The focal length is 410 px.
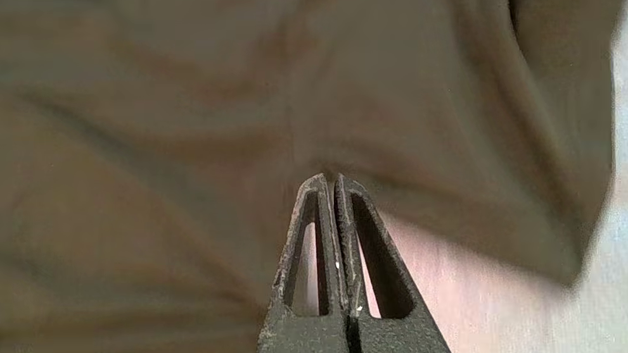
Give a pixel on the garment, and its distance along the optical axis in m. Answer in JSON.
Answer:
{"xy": [144, 117], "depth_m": 0.267}

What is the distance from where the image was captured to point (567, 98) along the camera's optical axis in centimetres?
20.1

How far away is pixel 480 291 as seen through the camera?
236 millimetres

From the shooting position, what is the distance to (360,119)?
0.223 meters

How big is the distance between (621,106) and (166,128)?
0.820 ft

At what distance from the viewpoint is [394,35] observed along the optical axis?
0.213m

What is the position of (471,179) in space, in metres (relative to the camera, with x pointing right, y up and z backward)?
(0.082, -0.002, -0.216)

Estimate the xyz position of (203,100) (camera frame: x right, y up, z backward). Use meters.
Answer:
(-0.069, 0.047, -0.253)

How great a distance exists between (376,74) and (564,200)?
114 mm

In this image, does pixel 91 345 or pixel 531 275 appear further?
pixel 91 345

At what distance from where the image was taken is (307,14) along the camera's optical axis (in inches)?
8.75

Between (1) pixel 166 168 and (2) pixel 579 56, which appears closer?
(2) pixel 579 56

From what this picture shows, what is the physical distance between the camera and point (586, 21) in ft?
0.632

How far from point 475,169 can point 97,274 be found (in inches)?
11.49

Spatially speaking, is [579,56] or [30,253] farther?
[30,253]

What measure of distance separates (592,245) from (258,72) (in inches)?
7.91

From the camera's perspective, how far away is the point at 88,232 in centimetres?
31.6

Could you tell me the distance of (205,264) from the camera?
284mm
